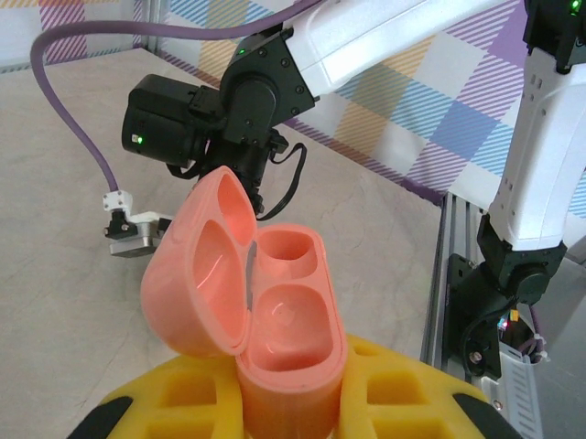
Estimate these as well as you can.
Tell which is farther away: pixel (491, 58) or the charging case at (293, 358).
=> pixel (491, 58)
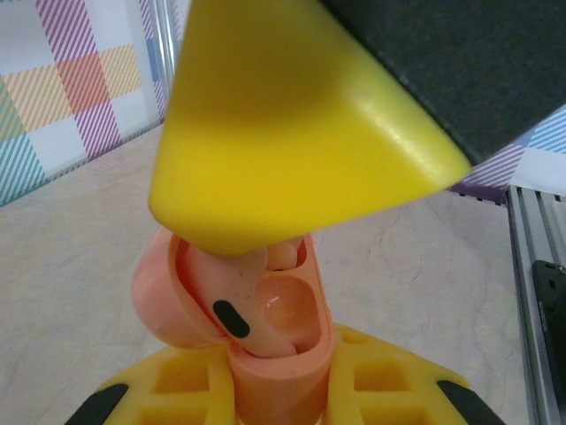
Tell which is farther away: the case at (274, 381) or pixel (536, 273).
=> pixel (536, 273)
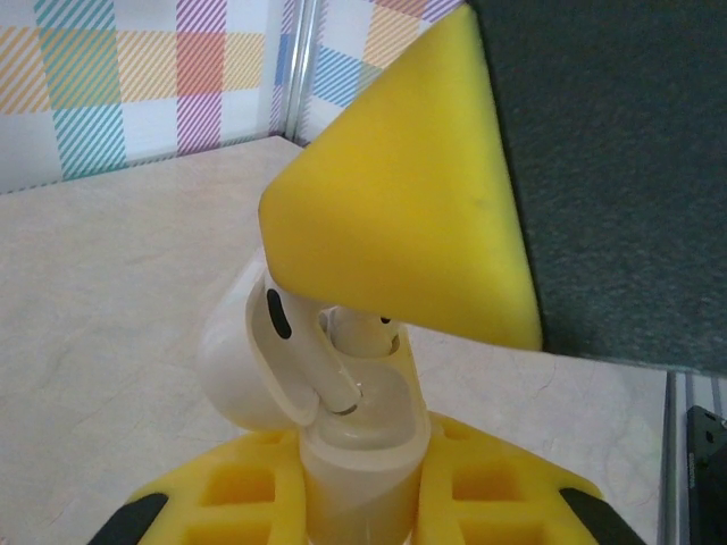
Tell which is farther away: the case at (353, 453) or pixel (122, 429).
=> pixel (122, 429)
